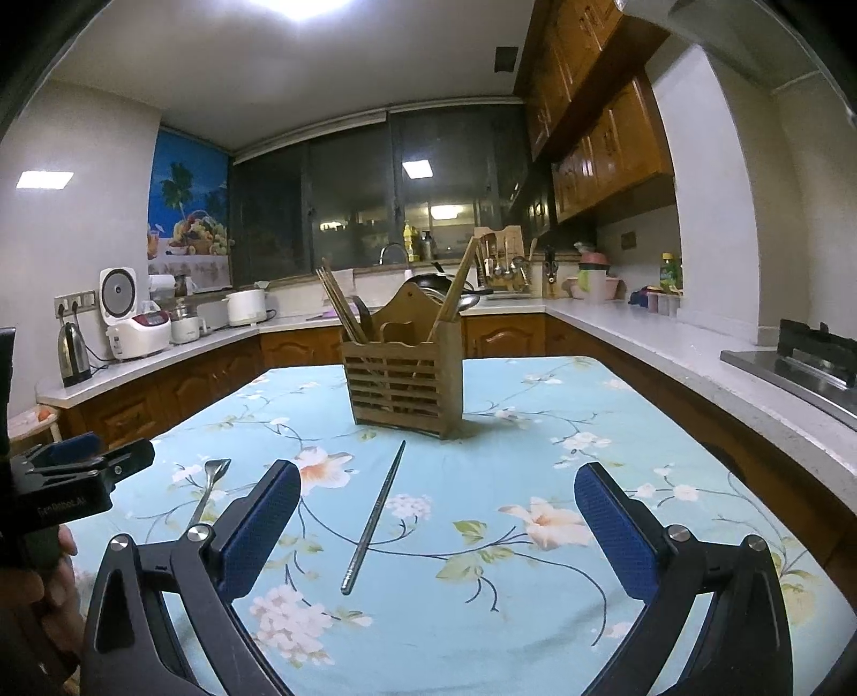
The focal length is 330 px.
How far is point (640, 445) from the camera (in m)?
0.31
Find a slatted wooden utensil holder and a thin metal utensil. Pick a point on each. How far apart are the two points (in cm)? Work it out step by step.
Slatted wooden utensil holder: pixel (400, 385), depth ≈ 40.3 cm
Thin metal utensil: pixel (361, 549), depth ≈ 21.6 cm
Offset across the image ≈ 11.5 cm
Depth offset = 40.3 − 21.6 = 18.7 cm
Straight-line distance = √(offset across the image² + depth offset²) = √(11.5² + 18.7²) = 22.0 cm
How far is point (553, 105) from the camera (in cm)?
112.8
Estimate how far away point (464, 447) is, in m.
0.36
